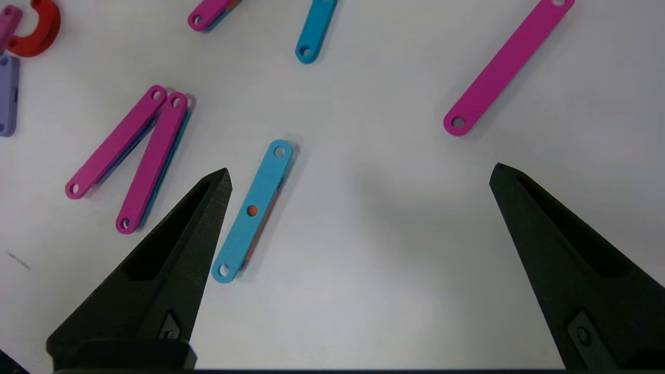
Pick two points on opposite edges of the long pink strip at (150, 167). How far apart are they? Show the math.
Actual size ≈ 12.8 cm
Edges: (123, 233), (181, 93)
Size in pixels = √((181 − 123)² + (233 − 93)²) = 152 px
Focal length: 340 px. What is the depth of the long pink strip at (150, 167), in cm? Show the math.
Distance = focal length × actual size ÷ size in pixels = 340 × 12.8 ÷ 152 = 28.6 cm
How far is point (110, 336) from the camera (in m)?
0.066
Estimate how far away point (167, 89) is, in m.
0.307
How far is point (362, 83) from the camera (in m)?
0.270
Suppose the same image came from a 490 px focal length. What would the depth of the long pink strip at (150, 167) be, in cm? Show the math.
Distance = focal length × actual size ÷ size in pixels = 490 × 12.8 ÷ 152 = 41.3 cm
